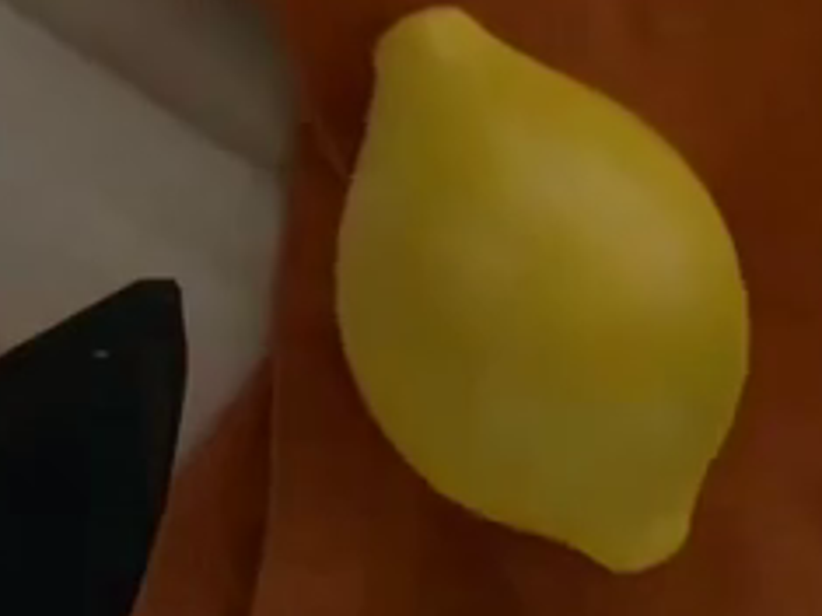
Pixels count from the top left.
Would turning the camera to the left make the yellow lemon drift toward the edge of the frame? Yes.
I want a half-size crop that includes the yellow lemon. Which half do I discard, right or left? Left.
